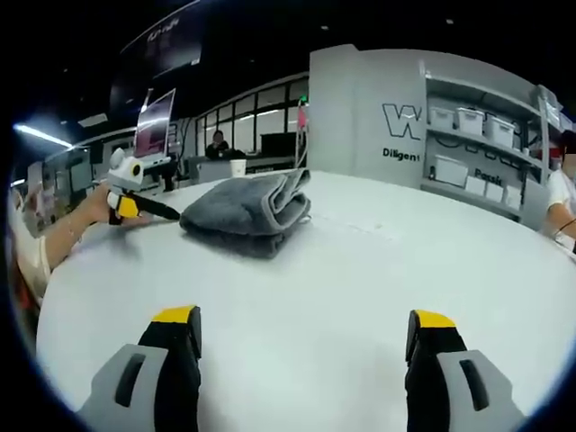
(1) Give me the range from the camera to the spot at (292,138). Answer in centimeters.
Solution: I'd say 309.5 cm.
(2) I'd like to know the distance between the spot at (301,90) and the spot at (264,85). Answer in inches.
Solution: Around 35.3 in.
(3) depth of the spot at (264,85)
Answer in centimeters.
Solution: Roughly 324.8 cm from the viewpoint.
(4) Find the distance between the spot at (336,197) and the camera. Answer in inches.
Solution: Estimated at 20.4 in.
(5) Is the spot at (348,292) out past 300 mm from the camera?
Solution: no
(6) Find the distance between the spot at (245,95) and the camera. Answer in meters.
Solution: Looks like 3.663 m.
